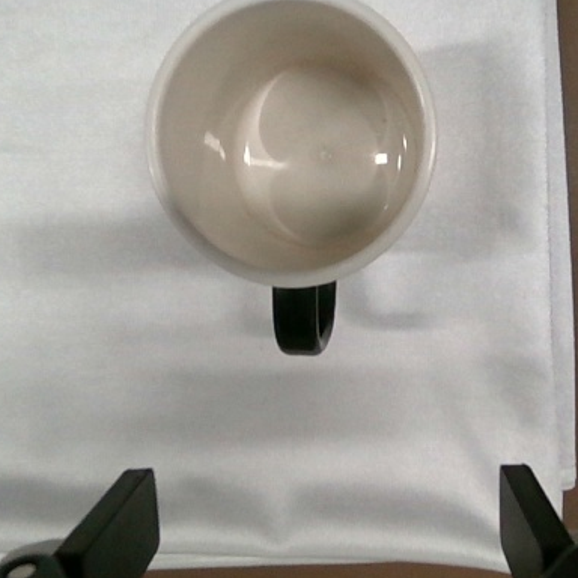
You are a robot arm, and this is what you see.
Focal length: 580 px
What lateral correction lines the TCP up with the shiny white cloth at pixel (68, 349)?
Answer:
Approximately 13.5 cm left.
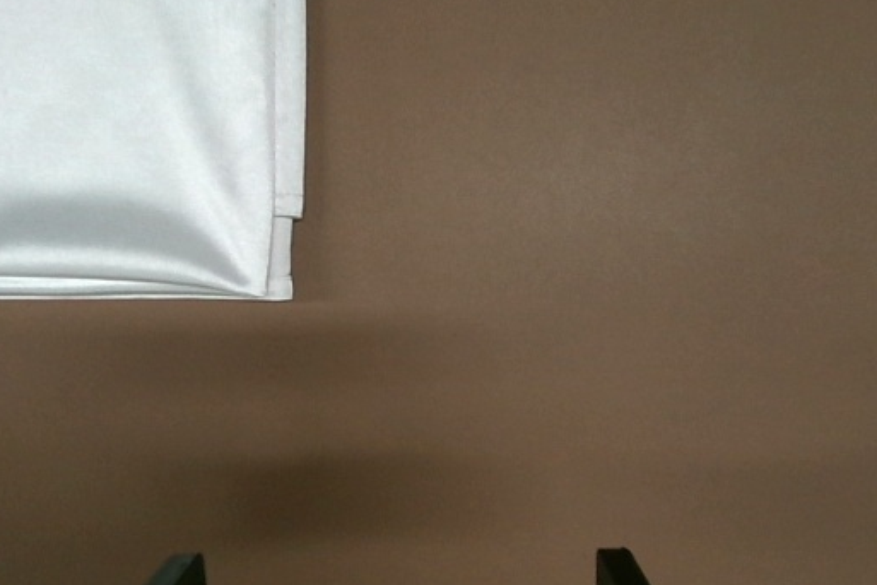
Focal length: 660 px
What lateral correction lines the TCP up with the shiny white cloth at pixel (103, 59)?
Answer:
Approximately 14.3 cm left.
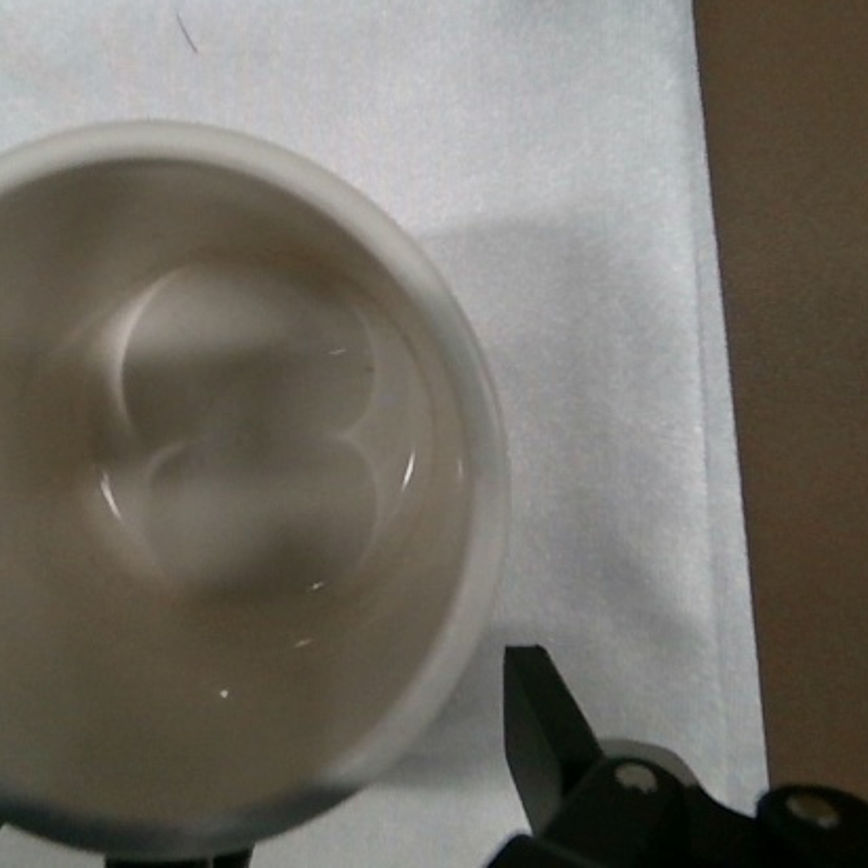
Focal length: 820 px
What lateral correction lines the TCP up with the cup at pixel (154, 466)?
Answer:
Approximately 2.9 cm left.
